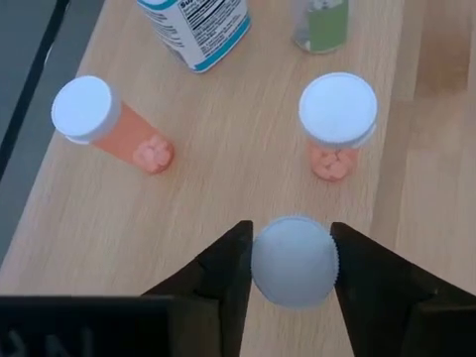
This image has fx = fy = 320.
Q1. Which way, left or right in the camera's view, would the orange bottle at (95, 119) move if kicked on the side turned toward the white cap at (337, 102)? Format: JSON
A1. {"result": "left"}

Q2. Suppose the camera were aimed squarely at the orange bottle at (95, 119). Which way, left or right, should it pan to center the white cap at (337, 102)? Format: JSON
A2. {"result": "right"}

